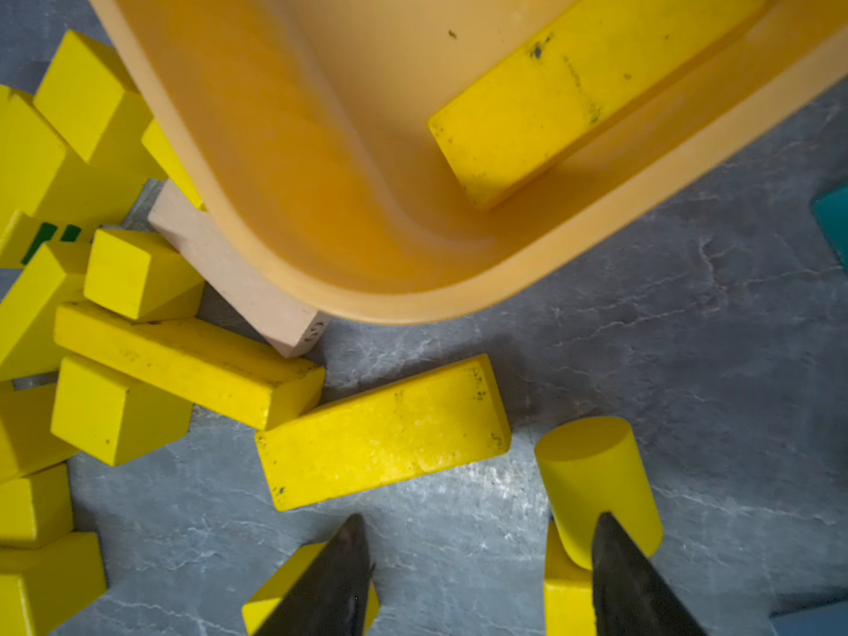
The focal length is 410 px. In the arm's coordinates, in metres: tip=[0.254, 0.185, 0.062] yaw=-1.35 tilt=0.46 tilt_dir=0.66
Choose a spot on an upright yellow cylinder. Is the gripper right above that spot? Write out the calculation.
Upright yellow cylinder: at (590, 477)
Spot straight below the gripper: (507, 455)
Error right in the image ≈ 0.026 m
Error up in the image ≈ 0.008 m (measured in the arm's xy plane; from this camera angle, the point appears below the landing spot)
Image right, in the arm's axes = (cos(yaw), sin(yaw)) = (cos(-1.35), sin(-1.35)) = (0.219, -0.976)
Image up, in the arm's axes = (-sin(yaw), cos(yaw)) = (0.976, 0.219)
Move = error right * image right + error up * image up = 0.026 * (0.219, -0.976) + 0.008 * (0.976, 0.219) = (0.014, -0.024) m
New position = tip + move = (0.254, 0.185) + (0.014, -0.024) = (0.268, 0.161) m
Distance to move = sqrt(0.014^2 + (-0.024)^2) = 0.028 m
Lined up (within 0.02 m)? 0.028 >= 0.02, so no
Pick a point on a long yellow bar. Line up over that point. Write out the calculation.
Long yellow bar: at (382, 434)
Spot straight below the gripper: (507, 455)
Error right in the image ≈ -0.040 m
Error up in the image ≈ 0.010 m
Image right, in the arm's axes = (cos(yaw), sin(yaw)) = (cos(-1.35), sin(-1.35)) = (0.219, -0.976)
Image up, in the arm's axes = (-sin(yaw), cos(yaw)) = (0.976, 0.219)
Move = error right * image right + error up * image up = -0.040 * (0.219, -0.976) + 0.010 * (0.976, 0.219) = (0.001, 0.041) m
New position = tip + move = (0.254, 0.185) + (0.001, 0.041) = (0.255, 0.226) m
Distance to move = sqrt(0.001^2 + 0.041^2) = 0.041 m
Lined up before the move (within 0.02 m)? 0.041 >= 0.02, so no
